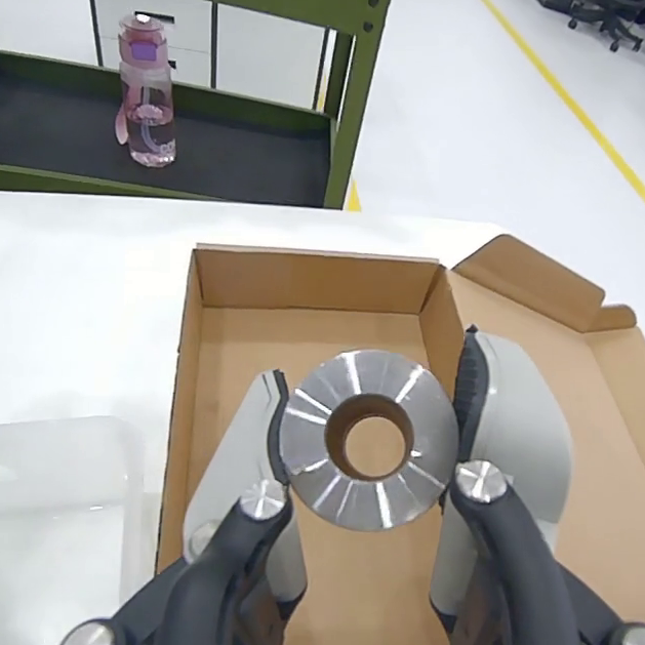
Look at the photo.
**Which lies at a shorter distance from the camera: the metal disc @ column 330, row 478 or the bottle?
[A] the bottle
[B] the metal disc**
B

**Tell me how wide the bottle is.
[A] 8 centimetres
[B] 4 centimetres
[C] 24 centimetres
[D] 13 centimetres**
A

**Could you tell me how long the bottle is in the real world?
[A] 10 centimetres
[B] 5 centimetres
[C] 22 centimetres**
C

